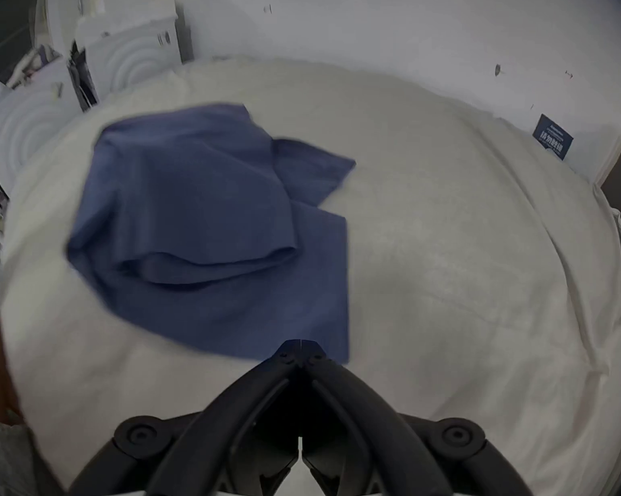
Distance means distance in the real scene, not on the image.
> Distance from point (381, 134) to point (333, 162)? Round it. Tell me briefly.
Point (333, 162) and point (381, 134) sit about 12 cm from each other.
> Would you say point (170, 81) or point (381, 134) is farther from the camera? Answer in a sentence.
From the camera's viewpoint, the farther of point (170, 81) and point (381, 134) is point (170, 81).
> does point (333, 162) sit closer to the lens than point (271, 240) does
no
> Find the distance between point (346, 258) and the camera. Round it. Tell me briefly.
Along the camera's viewing axis, point (346, 258) is 18 cm out.
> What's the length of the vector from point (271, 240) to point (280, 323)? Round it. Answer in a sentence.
Measured point to point, point (271, 240) and point (280, 323) are 6 cm apart.
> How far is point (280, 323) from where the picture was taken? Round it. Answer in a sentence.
Relative to the camera, point (280, 323) sits at a depth of 15 cm.
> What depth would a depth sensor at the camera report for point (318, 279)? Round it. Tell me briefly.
Along the camera's viewing axis, point (318, 279) is 17 cm out.
